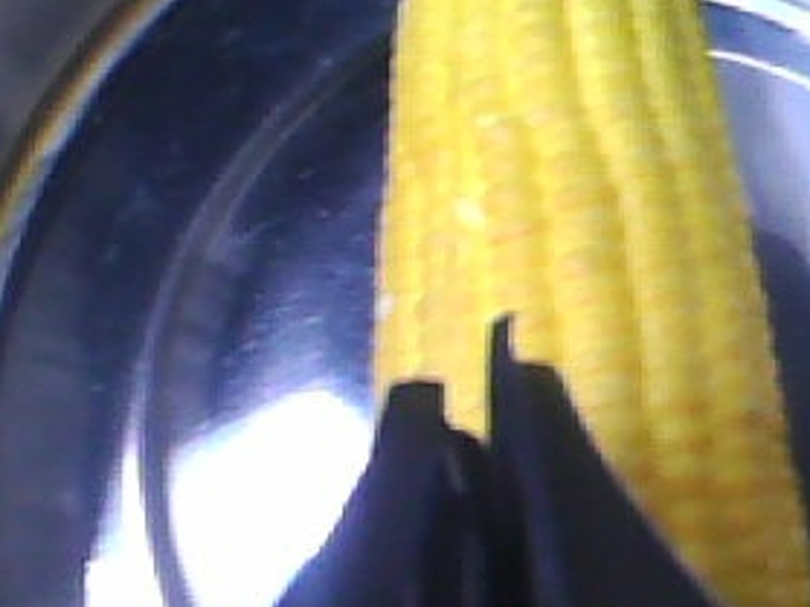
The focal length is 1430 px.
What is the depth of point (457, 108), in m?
0.160
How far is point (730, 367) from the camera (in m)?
0.144
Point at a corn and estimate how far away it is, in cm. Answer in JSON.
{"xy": [561, 193], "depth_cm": 14.9}
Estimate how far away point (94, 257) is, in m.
0.216
